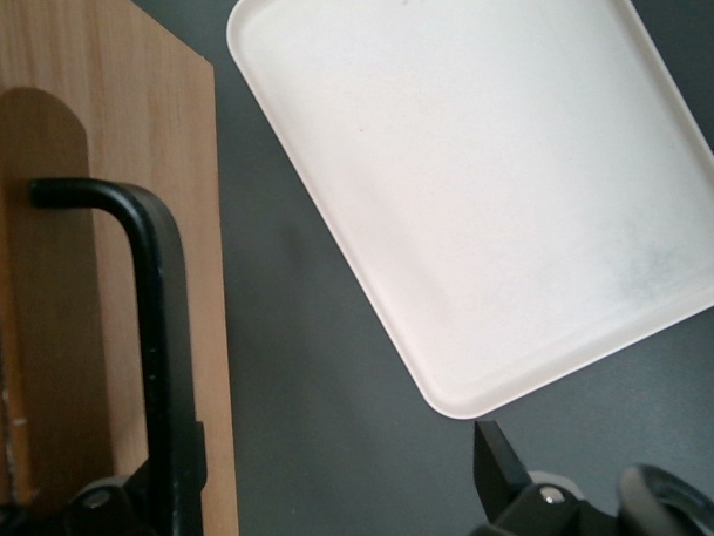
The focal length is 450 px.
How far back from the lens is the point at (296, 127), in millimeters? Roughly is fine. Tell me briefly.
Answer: Around 365 mm.
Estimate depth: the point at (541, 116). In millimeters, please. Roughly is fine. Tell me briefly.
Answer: Looks like 337 mm.
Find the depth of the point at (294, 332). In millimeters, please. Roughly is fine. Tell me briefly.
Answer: Approximately 385 mm.
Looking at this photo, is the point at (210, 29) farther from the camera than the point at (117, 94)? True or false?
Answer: True
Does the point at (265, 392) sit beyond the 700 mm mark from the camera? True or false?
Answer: False
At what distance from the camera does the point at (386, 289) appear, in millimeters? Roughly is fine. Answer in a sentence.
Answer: I'd say 367 mm.
